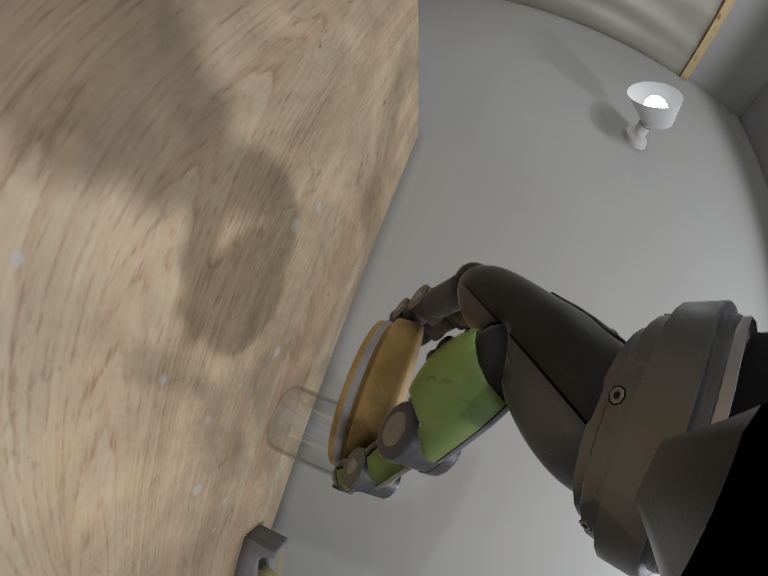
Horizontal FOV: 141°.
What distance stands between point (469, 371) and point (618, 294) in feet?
2.171

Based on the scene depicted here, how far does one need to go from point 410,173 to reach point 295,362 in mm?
472

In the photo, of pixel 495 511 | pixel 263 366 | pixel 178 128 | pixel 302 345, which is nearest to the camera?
pixel 178 128

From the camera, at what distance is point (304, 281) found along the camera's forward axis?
0.342 metres

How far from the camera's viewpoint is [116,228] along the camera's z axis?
105 millimetres

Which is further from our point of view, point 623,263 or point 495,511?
point 623,263

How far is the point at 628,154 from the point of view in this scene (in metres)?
0.643

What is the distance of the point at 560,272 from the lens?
56.4 centimetres

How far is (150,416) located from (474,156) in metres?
0.733

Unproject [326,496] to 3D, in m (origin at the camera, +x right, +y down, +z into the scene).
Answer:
(-0.105, 0.381, 0.476)

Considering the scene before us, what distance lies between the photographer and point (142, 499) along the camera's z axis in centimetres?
13.9

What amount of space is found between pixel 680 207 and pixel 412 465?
1.016 metres

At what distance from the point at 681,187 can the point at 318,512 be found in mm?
1260

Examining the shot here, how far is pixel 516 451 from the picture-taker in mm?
475

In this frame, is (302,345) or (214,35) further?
(302,345)

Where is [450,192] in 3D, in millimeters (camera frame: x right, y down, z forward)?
(141, -203, 632)

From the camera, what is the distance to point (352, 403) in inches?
5.22

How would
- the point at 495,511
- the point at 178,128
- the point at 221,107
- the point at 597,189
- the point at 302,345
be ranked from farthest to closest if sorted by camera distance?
the point at 597,189
the point at 495,511
the point at 302,345
the point at 221,107
the point at 178,128

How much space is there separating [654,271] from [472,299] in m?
0.749

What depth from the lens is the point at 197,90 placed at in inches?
4.71

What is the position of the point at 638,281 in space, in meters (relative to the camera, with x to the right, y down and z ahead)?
(0.576, -0.015, 0.542)

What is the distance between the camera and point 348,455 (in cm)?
12.8

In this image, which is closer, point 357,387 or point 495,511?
point 357,387
